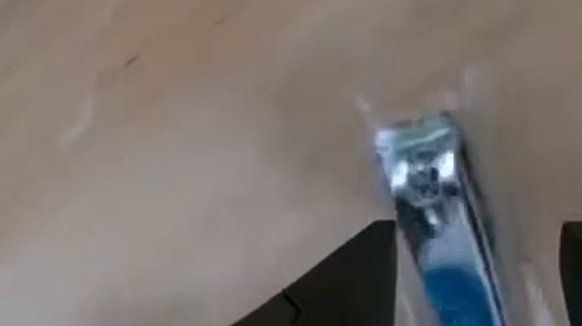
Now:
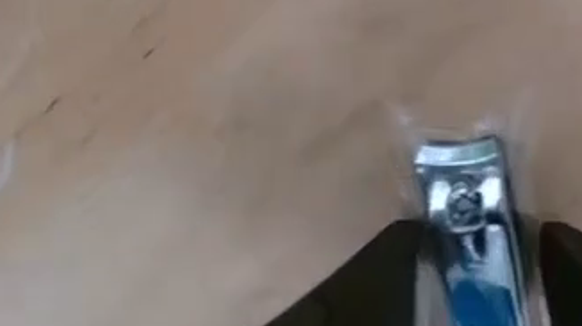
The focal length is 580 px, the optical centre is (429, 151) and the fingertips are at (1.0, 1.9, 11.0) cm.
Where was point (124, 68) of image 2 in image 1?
[197, 33]
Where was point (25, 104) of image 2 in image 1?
[109, 57]
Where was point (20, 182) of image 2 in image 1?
[98, 126]
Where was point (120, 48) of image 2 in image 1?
[195, 14]
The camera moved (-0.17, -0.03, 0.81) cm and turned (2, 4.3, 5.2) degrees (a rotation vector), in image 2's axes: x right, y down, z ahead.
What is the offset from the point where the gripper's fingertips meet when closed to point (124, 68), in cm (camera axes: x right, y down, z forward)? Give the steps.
Match in image 1: (197, 33)
Lens distortion: small, but the parallax is too slight for a reliable depth
Depth by eye ≈ 9.4 cm
Right of the camera = (x - centre x) · depth / focal length = (124 - 429) · 9.4 / 580 = -4.9 cm
Down from the camera = (y - centre y) · depth / focal length = (68 - 151) · 9.4 / 580 = -1.3 cm
Offset = (right, down, depth) - fingertips = (-4.9, -1.3, 9.4) - (1.0, 1.9, 11.0) = (-5.9, -3.2, -1.6) cm
If I closed now, would that point be between the fingertips? no
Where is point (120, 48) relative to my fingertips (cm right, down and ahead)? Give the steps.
Match in image 1: (195, 14)
Lens distortion: small
Without the rotation = (195, 14) rotated by (-2, -4.3, -5.2) degrees = (134, 55)
Shift in x = 134 - 120 = 14 px
Pixels from centre = 134 - 429 = -295 px
Depth = (focal length · move right - pixels from centre · move ahead) / shift = (580 · (-0.17) - (-295) · 0.81) / 14 = (-98.6 - (-238.95)) / 14 = 140.35 / 14 = 10.0 cm
Right of the camera = (x - centre x) · depth / focal length = (120 - 429) · 10.0 / 580 = -5.3 cm
Down from the camera = (y - centre y) · depth / focal length = (48 - 151) · 10.0 / 580 = -1.8 cm
Offset = (right, down, depth) - fingertips = (-5.3, -1.8, 10.0) - (1.0, 1.9, 11.0) = (-6.3, -3.7, -1.0) cm
If I closed now, would that point be between the fingertips? no
